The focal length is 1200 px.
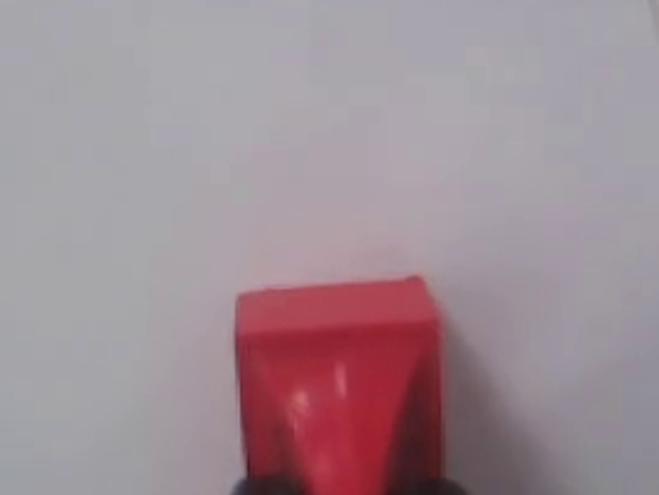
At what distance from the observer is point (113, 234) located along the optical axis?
0.13 meters

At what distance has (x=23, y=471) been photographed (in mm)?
140

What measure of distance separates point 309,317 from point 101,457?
1.36 inches

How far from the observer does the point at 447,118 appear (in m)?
0.13

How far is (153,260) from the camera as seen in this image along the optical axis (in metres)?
0.13

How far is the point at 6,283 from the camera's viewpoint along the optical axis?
13.4 cm

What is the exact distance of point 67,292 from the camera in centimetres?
13.5

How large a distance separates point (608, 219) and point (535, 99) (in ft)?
0.05

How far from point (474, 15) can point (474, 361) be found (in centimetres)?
3.9

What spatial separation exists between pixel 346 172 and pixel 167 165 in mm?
19

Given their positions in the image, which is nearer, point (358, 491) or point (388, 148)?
point (358, 491)

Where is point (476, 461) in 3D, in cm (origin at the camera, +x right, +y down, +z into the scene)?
(1.8, 2.6, 14.3)

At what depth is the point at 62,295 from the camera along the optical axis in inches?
5.30

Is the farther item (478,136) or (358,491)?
(478,136)

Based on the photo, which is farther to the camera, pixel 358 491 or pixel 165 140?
pixel 165 140

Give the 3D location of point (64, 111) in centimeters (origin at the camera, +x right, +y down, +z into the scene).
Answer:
(-2.8, -1.4, 12.9)

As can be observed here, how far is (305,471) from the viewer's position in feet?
0.37

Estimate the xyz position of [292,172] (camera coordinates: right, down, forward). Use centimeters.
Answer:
(-0.4, -0.8, 13.2)

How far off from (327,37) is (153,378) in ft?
0.14

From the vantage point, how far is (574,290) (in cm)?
13.8

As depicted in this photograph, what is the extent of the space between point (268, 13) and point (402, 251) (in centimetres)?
3.0
